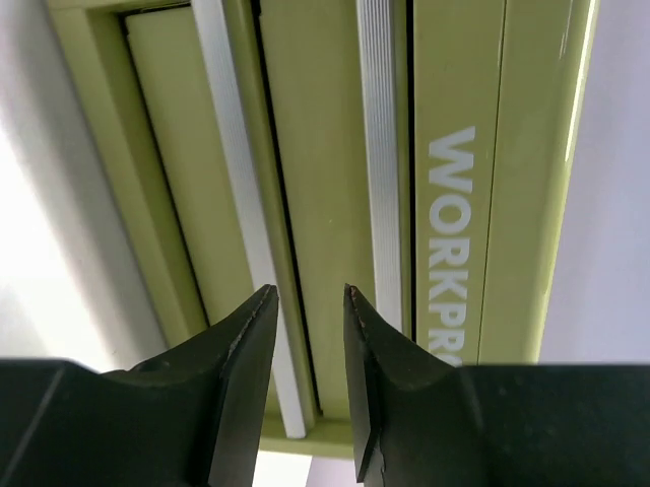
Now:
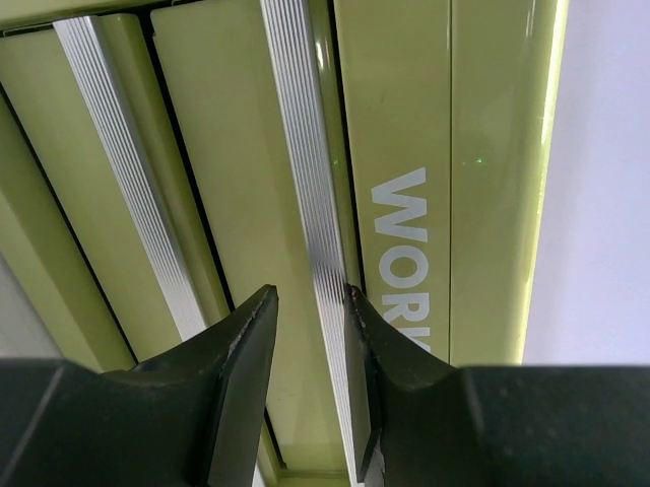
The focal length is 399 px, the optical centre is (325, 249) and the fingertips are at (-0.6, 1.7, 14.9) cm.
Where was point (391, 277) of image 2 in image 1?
[438, 223]
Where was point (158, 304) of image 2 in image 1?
[235, 253]
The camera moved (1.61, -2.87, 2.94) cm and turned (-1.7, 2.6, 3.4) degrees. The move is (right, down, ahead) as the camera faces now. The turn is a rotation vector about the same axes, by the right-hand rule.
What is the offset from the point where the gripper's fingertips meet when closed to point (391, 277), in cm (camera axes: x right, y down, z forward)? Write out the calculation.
In image 1: (438, 223)
Lens distortion: small
With the camera's turn undone = (438, 223) rotated by (1.7, -2.6, -3.4) degrees = (417, 205)
Disparity in y = 205 - 277 = -72 px
Pixels from centre = 205 - 249 = -44 px
Depth = (focal length × move down - pixels from centre × move ahead) / disparity = (399 × (-2.87) - (-44) × 2.94) / (-72) = (-1145.13 - (-129.36)) / (-72) = -1015.77 / (-72) = 14.1 cm
Right of the camera = (x - centre x) × depth / focal length = (391 - 325) × 14.1 / 399 = 2.3 cm
Down from the camera = (y - centre y) × depth / focal length = (277 - 249) × 14.1 / 399 = 1.0 cm
Offset = (right, down, depth) - fingertips = (2.3, 1.0, 14.1) - (-0.6, 1.7, 14.9) = (2.9, -0.7, -0.8) cm
Would closing now pinch that exact spot? maybe
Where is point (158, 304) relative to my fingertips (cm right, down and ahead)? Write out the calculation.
In image 1: (235, 253)
Lens distortion: small
With the camera's turn undone = (235, 253) rotated by (1.7, -2.6, -3.4) degrees = (216, 247)
Disparity in x = 216 - 158 = 58 px
Pixels from centre = 216 - 325 = -109 px
Depth = (focal length × move right - pixels from centre × move ahead) / disparity = (399 × 1.61 - (-109) × 2.94) / 58 = (642.39 - (-320.46)) / 58 = 962.85 / 58 = 16.6 cm
Right of the camera = (x - centre x) × depth / focal length = (158 - 325) × 16.6 / 399 = -6.9 cm
Down from the camera = (y - centre y) × depth / focal length = (304 - 249) × 16.6 / 399 = 2.3 cm
Offset = (right, down, depth) - fingertips = (-6.9, 2.3, 16.6) - (-0.6, 1.7, 14.9) = (-6.3, 0.6, 1.7) cm
Would closing now pinch that exact spot? no
